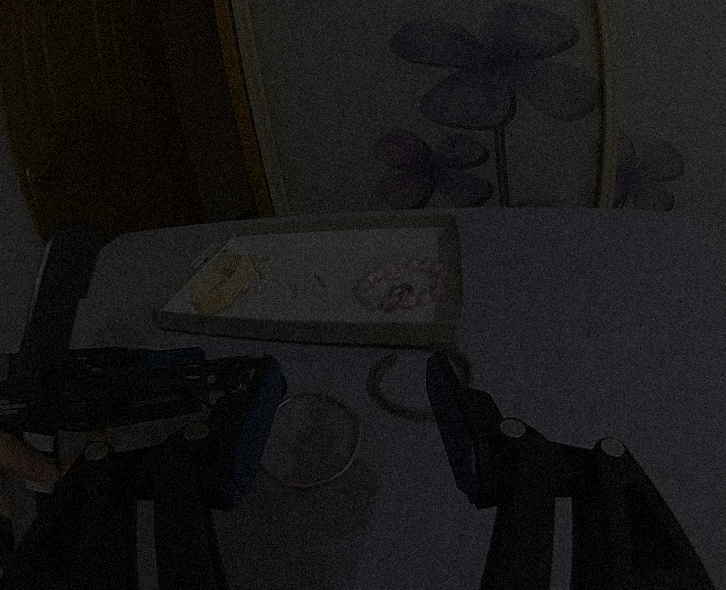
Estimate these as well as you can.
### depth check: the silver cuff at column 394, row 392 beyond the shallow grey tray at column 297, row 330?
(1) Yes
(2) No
(2) No

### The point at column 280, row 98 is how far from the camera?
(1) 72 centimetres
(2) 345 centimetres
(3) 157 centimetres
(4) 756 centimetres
(1) 72 centimetres

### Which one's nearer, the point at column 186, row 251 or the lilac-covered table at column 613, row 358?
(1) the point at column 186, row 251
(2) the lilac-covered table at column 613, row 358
(2) the lilac-covered table at column 613, row 358

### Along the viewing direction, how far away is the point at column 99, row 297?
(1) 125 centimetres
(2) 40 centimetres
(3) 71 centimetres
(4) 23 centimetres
(2) 40 centimetres

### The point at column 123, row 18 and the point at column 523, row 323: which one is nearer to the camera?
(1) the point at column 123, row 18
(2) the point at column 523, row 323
(2) the point at column 523, row 323

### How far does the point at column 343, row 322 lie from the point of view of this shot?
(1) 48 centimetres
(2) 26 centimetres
(2) 26 centimetres

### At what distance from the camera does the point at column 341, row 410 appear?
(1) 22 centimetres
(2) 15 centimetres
(1) 22 centimetres

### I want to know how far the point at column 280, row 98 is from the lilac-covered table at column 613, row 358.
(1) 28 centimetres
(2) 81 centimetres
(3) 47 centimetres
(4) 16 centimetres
(2) 81 centimetres

